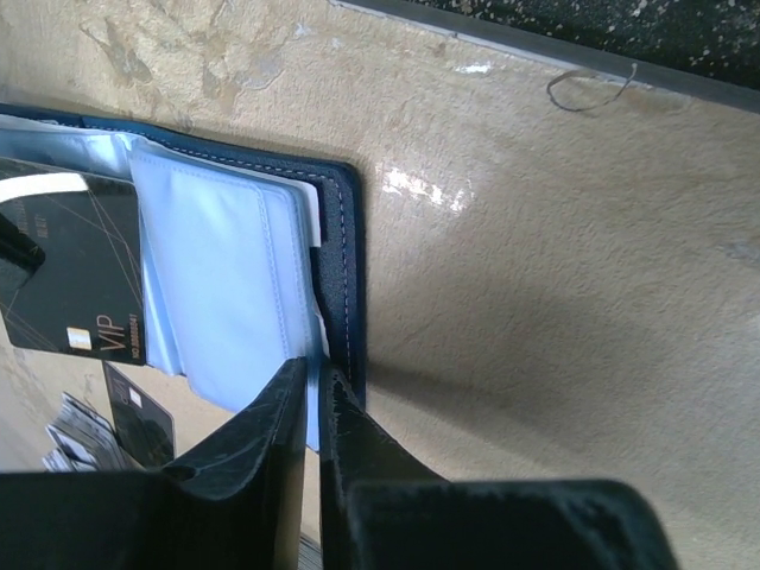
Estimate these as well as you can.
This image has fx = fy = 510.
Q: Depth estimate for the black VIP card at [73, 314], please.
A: 18.8 cm
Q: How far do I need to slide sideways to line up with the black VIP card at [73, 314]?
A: 9.2 cm left
